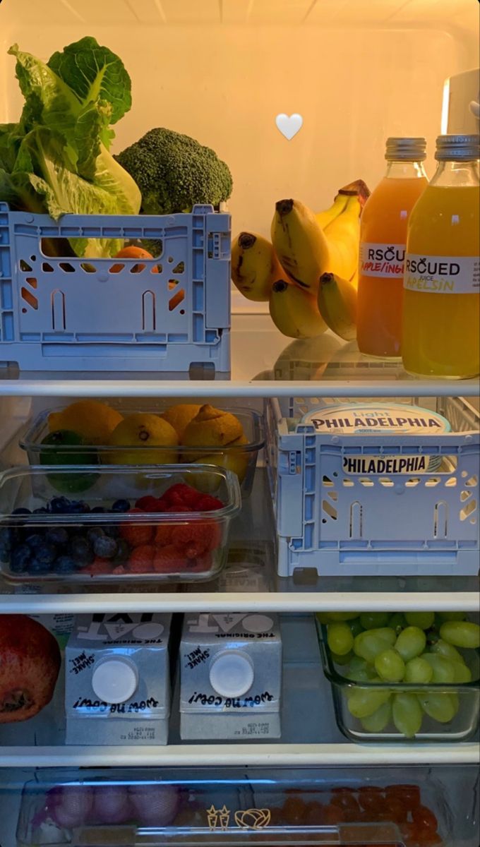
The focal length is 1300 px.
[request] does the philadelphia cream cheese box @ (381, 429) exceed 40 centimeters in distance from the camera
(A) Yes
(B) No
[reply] A
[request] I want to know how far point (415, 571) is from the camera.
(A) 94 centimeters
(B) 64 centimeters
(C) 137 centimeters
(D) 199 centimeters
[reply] A
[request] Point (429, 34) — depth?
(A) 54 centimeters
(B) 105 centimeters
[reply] B
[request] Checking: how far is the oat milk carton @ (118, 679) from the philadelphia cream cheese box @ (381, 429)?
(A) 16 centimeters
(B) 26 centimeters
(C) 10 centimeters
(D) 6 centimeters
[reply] B
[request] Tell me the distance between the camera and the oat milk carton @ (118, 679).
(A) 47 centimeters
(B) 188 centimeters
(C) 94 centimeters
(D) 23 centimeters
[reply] C
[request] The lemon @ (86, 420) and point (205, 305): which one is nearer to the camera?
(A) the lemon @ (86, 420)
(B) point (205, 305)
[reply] B
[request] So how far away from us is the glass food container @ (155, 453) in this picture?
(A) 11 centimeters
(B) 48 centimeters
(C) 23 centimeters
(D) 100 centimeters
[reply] D
